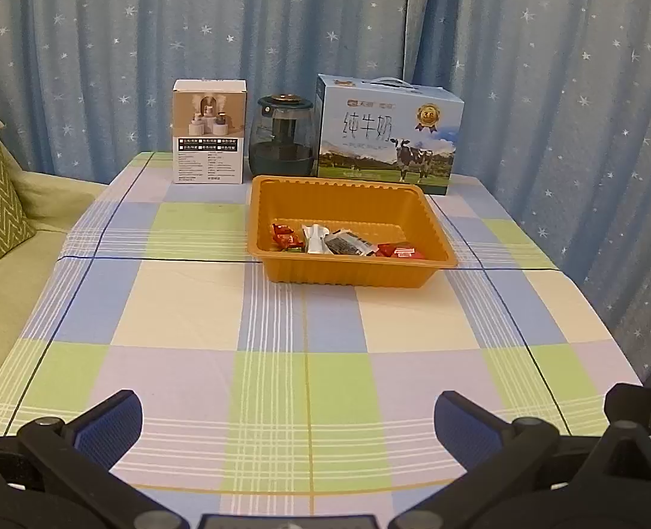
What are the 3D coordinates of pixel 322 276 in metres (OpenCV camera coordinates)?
(-0.004, 0.016, 0.591)

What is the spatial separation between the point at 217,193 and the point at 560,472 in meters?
0.78

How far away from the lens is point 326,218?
2.410 ft

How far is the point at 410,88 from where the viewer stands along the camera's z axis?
2.741 ft

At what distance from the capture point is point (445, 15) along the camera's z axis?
0.92 metres

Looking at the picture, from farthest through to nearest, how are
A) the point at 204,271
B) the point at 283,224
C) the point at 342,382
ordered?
1. the point at 283,224
2. the point at 204,271
3. the point at 342,382

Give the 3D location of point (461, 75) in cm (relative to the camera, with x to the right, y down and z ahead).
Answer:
(31.4, -43.0, 92.8)

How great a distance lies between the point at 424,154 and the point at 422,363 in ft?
1.62

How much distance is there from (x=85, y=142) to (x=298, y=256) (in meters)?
1.09

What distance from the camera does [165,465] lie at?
0.35 m

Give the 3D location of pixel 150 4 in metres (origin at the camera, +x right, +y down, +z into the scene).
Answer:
(-0.447, -0.701, 0.984)

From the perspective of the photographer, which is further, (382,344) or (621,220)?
(621,220)

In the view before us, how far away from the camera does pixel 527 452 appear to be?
0.08 meters

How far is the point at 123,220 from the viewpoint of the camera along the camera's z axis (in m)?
0.68

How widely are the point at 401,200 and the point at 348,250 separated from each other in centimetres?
16.5

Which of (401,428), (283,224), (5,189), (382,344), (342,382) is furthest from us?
(5,189)

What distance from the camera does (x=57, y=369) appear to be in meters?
0.42

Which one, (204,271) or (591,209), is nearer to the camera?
(204,271)

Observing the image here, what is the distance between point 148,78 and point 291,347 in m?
0.97

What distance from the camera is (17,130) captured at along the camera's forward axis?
4.054ft

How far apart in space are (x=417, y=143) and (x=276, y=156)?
0.902 ft

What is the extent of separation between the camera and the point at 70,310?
1.625ft

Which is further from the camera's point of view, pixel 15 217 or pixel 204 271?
pixel 15 217
